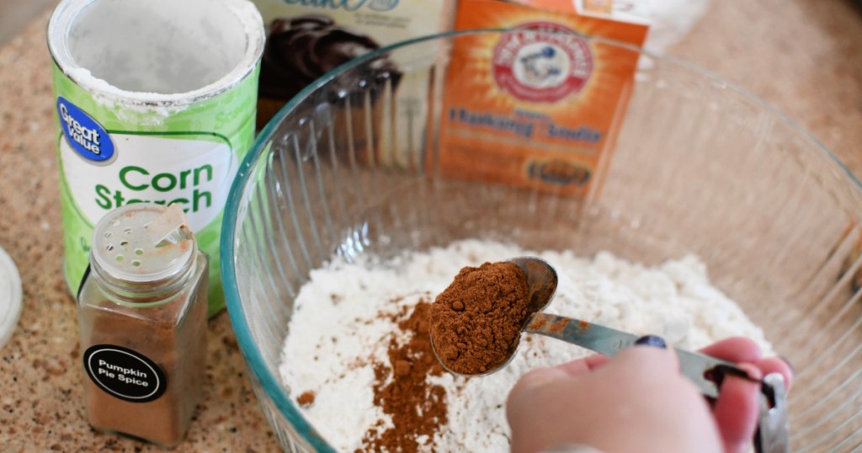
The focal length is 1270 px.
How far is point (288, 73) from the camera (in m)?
0.62
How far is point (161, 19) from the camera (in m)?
0.54
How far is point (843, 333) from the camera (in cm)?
60.6
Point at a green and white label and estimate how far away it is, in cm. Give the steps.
Location: (150, 164)
Opposite edges: (61, 179), (250, 145)
Span in pixels = sqrt((250 - 61)^2 + (179 - 145)^2) = 192 px
Real span: about 7.6 cm
Depth = focal length * real span / span in pixels = 1270 * 7.6 / 192 = 50.3 cm
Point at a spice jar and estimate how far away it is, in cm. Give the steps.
Location: (143, 323)
Opposite edges: (143, 438), (145, 203)
Span in pixels = sqrt((145 - 143)^2 + (438 - 203)^2) = 235 px
Real span: about 9.1 cm
Depth = focal length * real span / span in pixels = 1270 * 9.1 / 235 = 49.2 cm
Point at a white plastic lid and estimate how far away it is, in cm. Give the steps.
Location: (143, 242)
Opposite edges: (92, 246), (194, 238)
Span in pixels = sqrt((194 - 92)^2 + (246 - 238)^2) = 102 px
Real span: about 3.9 cm
Depth = focal length * real span / span in pixels = 1270 * 3.9 / 102 = 48.6 cm
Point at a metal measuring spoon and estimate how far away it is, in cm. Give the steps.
Location: (591, 332)
Opposite edges: (431, 342), (744, 373)
Span in pixels = sqrt((744 - 431)^2 + (373 - 342)^2) = 315 px
Real span: about 12.6 cm
Depth = focal length * real span / span in pixels = 1270 * 12.6 / 315 = 50.8 cm
